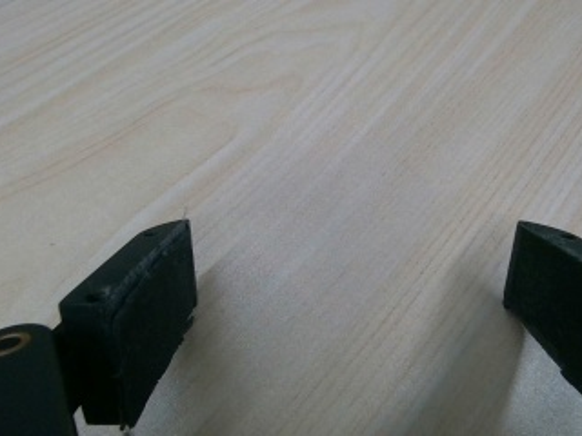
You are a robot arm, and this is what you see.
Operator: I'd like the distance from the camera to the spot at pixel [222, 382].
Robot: About 9.5 centimetres.
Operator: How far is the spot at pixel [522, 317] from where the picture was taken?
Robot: About 9.0 centimetres.
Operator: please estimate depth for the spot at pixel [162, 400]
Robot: About 9.4 centimetres.
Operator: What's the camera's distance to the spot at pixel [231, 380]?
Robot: About 9.5 centimetres.
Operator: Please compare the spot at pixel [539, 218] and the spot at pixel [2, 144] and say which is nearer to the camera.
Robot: The spot at pixel [539, 218].
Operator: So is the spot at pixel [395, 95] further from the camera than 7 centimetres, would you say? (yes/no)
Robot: Yes.
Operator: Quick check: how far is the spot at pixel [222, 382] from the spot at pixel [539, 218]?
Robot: About 9.8 centimetres.
